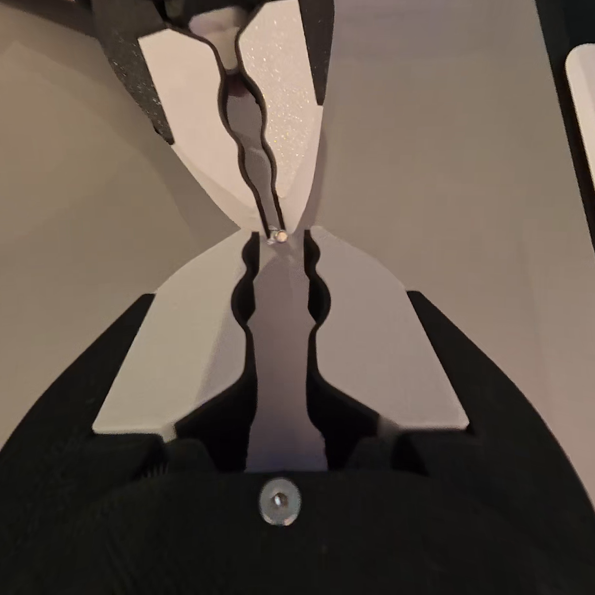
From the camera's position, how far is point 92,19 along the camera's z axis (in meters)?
0.271

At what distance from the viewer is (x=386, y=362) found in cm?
7.9

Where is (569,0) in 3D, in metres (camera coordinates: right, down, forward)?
(0.265, -0.293, 0.323)

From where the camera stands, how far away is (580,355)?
0.935 feet

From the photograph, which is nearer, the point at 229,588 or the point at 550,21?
the point at 229,588

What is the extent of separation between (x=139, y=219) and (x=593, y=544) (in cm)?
27.6

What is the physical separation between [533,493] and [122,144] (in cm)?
30.8

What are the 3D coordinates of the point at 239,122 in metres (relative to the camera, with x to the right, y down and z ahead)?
(-0.049, -0.146, 0.276)

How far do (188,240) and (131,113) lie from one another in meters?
0.117

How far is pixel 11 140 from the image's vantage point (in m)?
0.254

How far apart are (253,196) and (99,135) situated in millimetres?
201

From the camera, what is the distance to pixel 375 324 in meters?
0.088

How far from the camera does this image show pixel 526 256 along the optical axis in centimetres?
28.9

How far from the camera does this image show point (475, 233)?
0.940 ft

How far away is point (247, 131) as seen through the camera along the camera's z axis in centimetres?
27.5

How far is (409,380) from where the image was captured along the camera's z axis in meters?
0.076

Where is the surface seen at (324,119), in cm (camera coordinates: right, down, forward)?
(2.2, -15.2, 28.3)

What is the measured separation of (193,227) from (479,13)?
33.4cm

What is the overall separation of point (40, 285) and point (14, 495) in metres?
0.239
